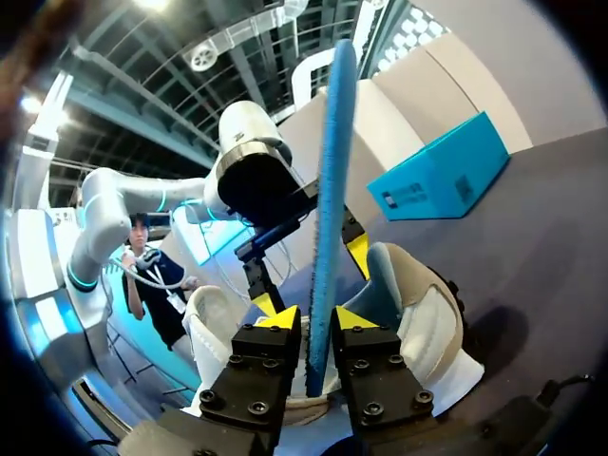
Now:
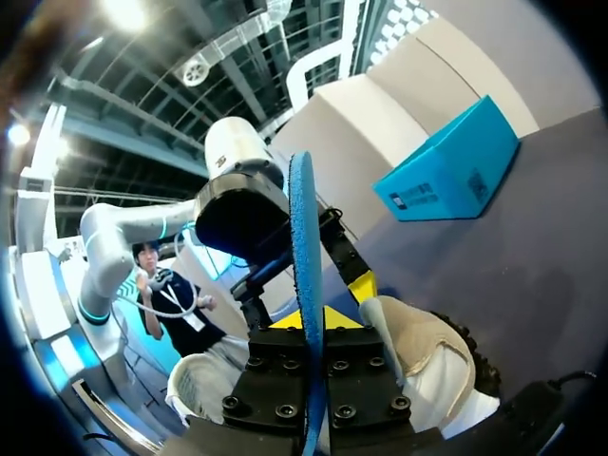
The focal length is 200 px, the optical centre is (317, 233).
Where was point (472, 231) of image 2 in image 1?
[456, 228]
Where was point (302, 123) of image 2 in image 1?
[303, 120]
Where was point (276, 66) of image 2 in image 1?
[284, 61]
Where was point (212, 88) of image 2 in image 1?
[217, 76]
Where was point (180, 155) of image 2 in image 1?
[177, 139]
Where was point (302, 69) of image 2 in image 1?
[309, 68]
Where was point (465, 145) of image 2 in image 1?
[457, 153]
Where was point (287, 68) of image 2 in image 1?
[294, 65]
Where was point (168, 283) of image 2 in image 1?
[155, 263]
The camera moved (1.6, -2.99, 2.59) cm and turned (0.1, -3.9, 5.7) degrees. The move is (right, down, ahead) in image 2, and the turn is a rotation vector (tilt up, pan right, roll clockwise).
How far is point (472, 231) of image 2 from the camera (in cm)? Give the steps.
Same point in image 1: (456, 228)
Lens distortion: too large to triangulate
Estimated depth ~ 24.7 cm
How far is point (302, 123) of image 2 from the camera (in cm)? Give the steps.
Same point in image 1: (303, 120)
Lens distortion: too large to triangulate
Estimated depth ~ 165.3 cm
